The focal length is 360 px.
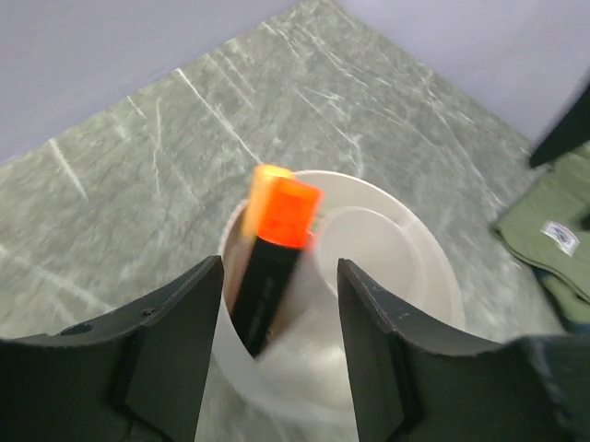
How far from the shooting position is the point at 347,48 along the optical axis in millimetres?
511

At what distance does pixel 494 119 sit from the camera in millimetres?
549

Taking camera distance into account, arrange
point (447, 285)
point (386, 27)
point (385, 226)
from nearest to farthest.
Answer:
point (385, 226) → point (447, 285) → point (386, 27)

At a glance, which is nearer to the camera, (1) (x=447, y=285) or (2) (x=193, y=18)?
(1) (x=447, y=285)

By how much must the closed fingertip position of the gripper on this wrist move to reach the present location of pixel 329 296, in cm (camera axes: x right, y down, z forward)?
(2.3, 1.7, 2.3)

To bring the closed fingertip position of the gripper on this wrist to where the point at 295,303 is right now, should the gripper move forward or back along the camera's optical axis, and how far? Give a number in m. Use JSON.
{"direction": "forward", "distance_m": 0.041}

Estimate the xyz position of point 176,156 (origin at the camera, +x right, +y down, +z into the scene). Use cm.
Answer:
(-10.6, -6.1, 32.5)

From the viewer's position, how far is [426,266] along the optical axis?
0.246 metres

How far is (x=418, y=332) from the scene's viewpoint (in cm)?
7.5

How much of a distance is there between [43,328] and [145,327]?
0.657 ft

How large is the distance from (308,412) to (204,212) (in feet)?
0.617

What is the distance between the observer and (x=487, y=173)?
0.468 meters

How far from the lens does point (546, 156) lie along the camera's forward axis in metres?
0.217

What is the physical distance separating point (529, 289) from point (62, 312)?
1.424ft

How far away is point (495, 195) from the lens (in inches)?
17.73

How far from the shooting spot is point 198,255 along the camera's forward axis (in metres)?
0.284

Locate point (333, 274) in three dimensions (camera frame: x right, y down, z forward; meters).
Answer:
(0.019, 0.025, 0.176)

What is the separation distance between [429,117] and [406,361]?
0.490 metres

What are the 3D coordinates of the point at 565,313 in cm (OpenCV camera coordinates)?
(27.8, 9.2, 36.5)

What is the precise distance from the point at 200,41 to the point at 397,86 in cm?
27.3

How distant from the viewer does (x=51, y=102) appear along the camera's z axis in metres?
0.276

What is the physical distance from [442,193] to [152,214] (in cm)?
31.5

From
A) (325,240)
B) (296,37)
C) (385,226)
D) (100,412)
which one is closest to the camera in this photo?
(100,412)

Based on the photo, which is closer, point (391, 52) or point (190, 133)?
point (190, 133)

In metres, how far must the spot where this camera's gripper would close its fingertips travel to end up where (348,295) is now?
0.036

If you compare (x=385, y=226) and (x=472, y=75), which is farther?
(x=472, y=75)

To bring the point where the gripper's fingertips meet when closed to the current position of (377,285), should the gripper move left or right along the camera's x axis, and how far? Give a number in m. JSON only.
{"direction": "right", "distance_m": 0.032}
